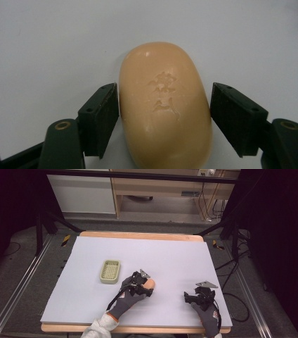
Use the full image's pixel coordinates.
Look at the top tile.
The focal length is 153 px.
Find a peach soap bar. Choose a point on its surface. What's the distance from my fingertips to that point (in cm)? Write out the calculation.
Where the fingertips would meet: pixel (162, 94), depth ≈ 11.4 cm
Peach soap bar: pixel (165, 105), depth ≈ 8.1 cm
Forward = object depth - fingertip depth = 8.1 - 11.4 = -3.3 cm
Right of the fingertips ≈ -0.1 cm
Down from the fingertips ≈ 0.4 cm
Distance = √(forward² + right² + down²) = √((-3.3)² + (-0.1)² + 0.4²) = 3.3 cm
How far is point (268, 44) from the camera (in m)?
0.142
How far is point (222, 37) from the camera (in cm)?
14.3
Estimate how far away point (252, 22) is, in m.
0.150
